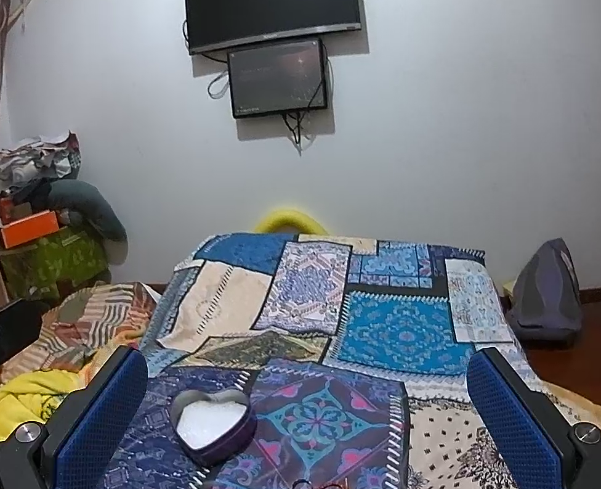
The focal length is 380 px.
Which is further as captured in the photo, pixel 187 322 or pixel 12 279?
pixel 12 279

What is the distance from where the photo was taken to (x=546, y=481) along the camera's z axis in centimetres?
6.0

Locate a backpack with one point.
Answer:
(547, 294)

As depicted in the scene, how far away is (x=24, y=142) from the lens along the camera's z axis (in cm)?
157.0

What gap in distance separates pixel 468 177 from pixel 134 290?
137.0cm

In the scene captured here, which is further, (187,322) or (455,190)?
(455,190)

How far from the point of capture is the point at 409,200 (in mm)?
1562

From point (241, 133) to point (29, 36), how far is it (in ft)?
5.079

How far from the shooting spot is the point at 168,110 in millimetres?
1608

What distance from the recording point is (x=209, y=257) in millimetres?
921

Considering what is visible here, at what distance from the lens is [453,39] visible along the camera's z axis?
1.308 m

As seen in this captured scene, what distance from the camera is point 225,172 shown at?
1664mm

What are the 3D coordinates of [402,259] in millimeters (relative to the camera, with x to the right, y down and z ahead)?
(246, 36, 900)

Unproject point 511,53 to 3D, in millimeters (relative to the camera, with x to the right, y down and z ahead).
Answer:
(883, -802, 1274)

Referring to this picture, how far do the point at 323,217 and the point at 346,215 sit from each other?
0.100m

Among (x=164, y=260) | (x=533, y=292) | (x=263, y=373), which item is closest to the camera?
(x=263, y=373)

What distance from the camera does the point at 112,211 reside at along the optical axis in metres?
1.731

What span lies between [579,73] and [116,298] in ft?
6.846
